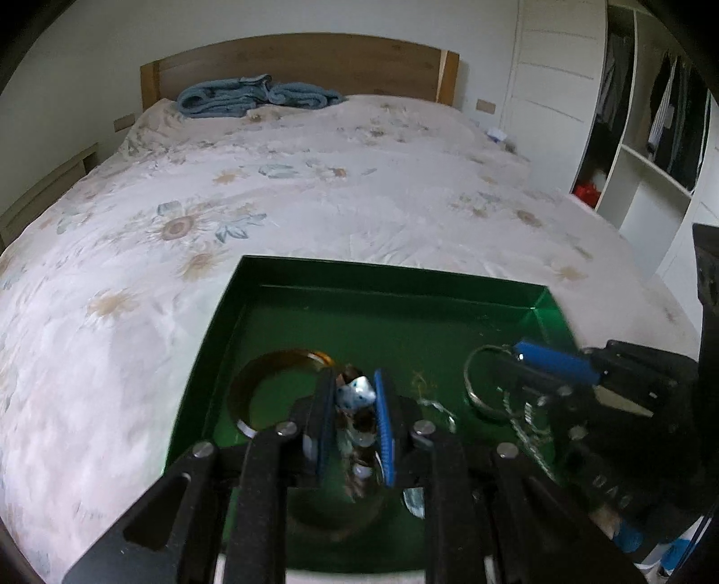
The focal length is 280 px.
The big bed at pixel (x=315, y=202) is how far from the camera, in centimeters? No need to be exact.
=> ~37 centimeters.
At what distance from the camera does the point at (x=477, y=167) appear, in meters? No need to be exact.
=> ~0.61 meters.
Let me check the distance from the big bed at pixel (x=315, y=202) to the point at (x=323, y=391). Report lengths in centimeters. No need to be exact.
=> ~32 centimeters.
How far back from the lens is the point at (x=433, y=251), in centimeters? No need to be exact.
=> ~30 centimeters.
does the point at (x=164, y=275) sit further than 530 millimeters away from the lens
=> No.
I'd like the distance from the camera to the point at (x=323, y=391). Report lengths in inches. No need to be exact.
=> ~4 inches.
